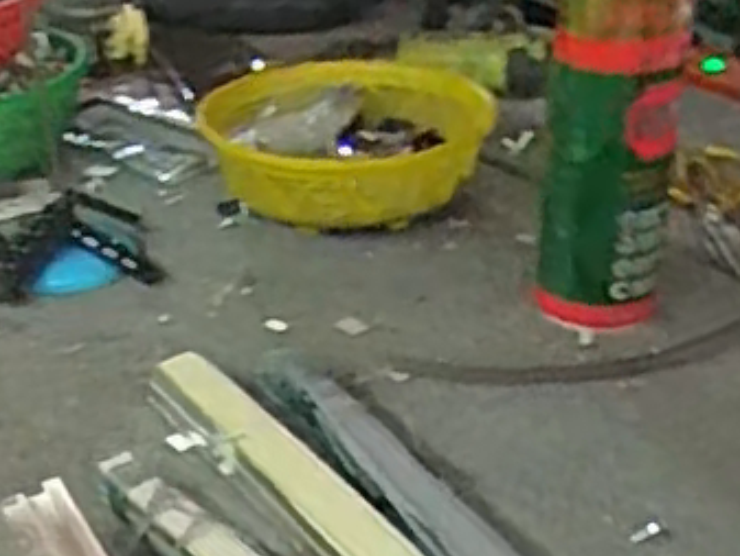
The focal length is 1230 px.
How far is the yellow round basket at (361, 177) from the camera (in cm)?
83.1
